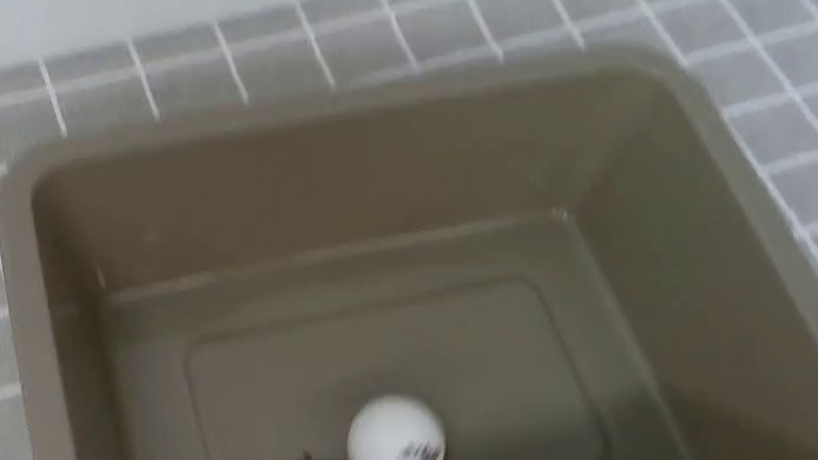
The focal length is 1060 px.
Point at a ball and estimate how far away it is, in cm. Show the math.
Position in the image: (395, 445)
Edges: (347, 446), (446, 446)
Apparent size = 446 − 347 = 99 px
Actual size ≈ 4.2 cm
Depth = focal length × actual size / apparent size = 1060 × 4.2 / 99 = 45.0 cm
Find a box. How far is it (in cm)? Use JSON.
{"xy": [809, 308], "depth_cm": 42.4}
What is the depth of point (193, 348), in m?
0.48
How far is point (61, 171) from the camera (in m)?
0.41
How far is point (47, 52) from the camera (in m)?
0.55
